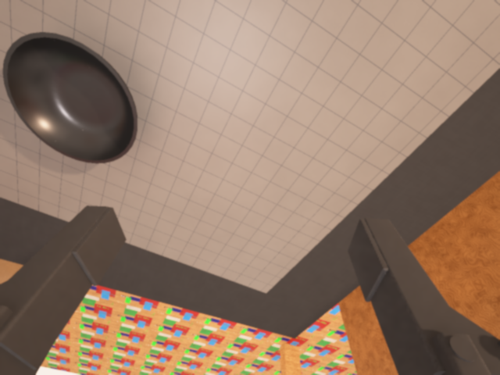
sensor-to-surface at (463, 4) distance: 16.2 cm.
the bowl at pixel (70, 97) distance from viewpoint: 20.6 cm.
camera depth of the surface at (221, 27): 17.6 cm.
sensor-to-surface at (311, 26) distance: 17.3 cm.
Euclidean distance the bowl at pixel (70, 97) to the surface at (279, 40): 18.3 cm.
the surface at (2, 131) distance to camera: 23.2 cm.
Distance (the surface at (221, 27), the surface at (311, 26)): 6.6 cm.
